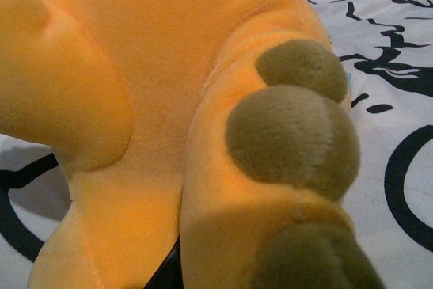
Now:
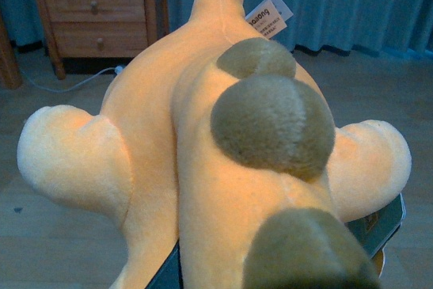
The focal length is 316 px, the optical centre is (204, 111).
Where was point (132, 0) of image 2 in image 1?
hidden
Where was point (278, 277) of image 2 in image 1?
on the gripper
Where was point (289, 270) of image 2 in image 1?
on the gripper
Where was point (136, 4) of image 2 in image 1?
hidden
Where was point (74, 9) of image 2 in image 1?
hidden
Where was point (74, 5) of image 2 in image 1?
hidden
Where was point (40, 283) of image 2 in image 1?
out of view
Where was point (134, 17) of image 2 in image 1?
hidden
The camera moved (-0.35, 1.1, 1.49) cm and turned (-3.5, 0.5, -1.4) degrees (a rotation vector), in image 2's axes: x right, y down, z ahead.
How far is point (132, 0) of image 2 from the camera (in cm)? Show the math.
Match in image 1: hidden, so can't triangulate
Estimated depth ≈ 121.4 cm
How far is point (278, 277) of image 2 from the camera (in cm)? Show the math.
Match in image 1: it moves with the camera, so can't triangulate
Estimated depth ≈ 3.9 cm
